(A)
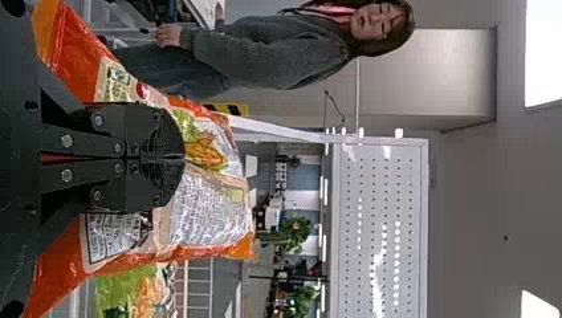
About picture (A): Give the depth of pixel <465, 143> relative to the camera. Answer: Looks like 2.52 m.
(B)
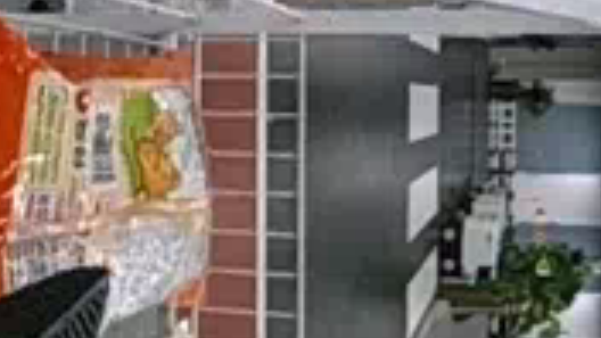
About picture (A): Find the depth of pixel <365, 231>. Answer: Close to 0.58 m.
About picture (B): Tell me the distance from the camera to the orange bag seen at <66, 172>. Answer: Its depth is about 0.32 m.
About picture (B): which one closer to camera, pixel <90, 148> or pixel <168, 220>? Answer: That would be pixel <90, 148>.
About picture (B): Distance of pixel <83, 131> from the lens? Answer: Roughly 0.33 m.
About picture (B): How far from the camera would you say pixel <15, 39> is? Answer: 0.30 m.
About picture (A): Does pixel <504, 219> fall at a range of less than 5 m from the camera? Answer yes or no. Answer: Yes.
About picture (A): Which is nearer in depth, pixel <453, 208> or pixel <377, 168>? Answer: Closer: pixel <377, 168>
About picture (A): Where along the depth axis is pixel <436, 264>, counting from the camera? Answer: 2.96 m or so.
